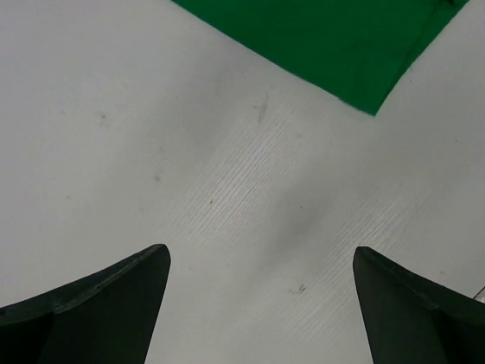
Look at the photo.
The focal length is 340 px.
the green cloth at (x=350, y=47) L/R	right
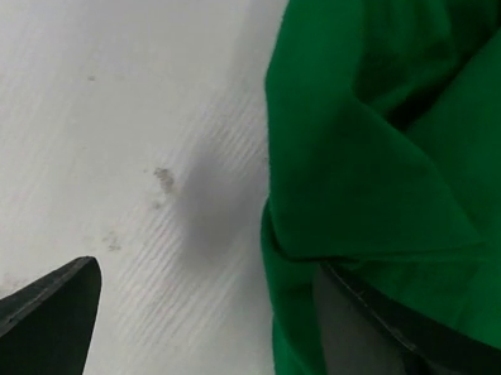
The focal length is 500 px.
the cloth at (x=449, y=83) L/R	right
